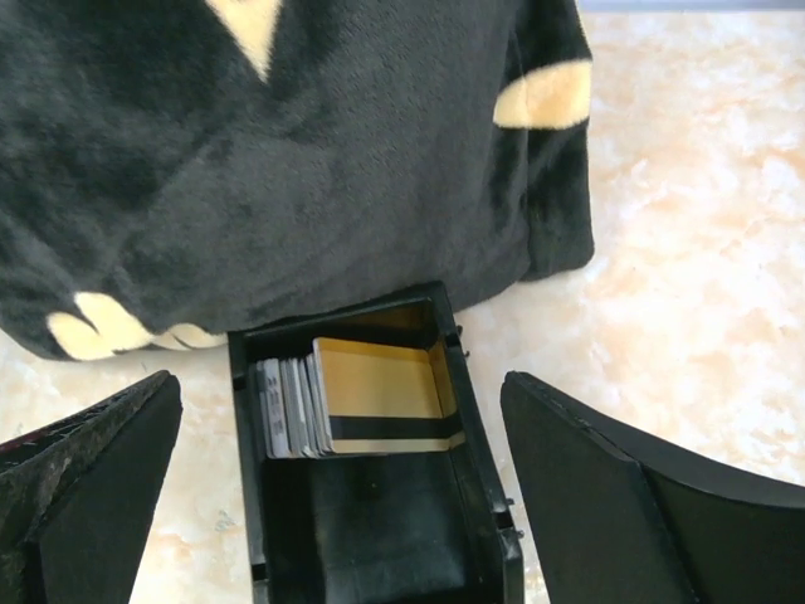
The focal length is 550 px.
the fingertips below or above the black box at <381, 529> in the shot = above
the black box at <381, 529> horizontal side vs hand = right
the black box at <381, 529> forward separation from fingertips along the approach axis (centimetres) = 2.5
